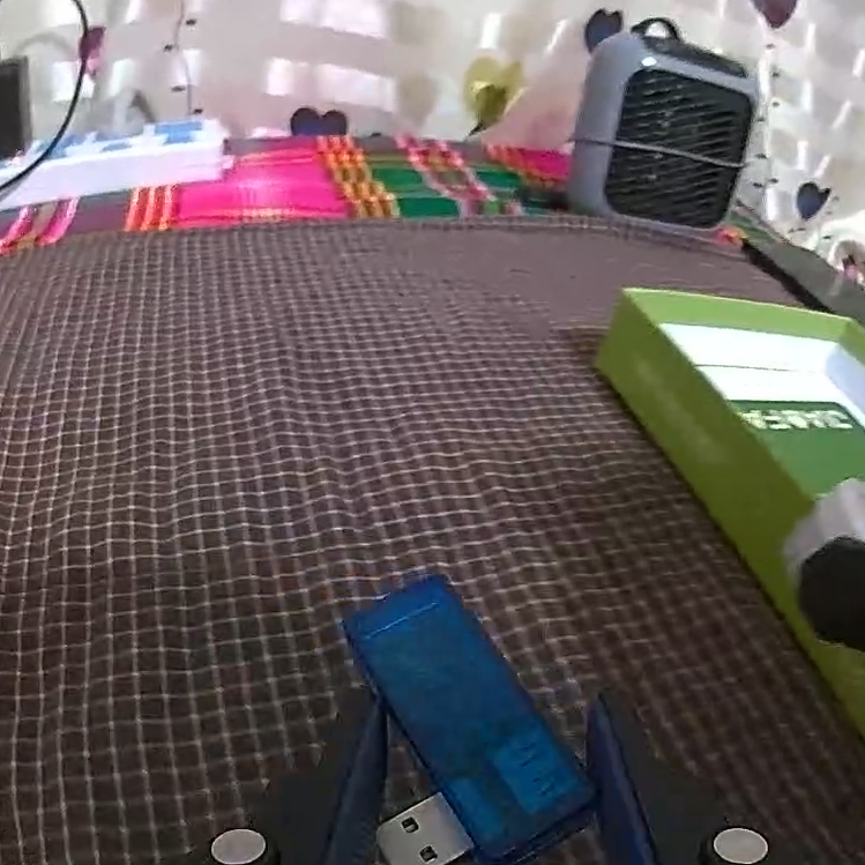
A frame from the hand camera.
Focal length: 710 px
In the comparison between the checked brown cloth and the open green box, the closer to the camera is the checked brown cloth.
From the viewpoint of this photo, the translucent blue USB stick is 0.112 metres away.
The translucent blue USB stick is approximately 0.021 metres in width.
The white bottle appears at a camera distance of 0.116 metres.
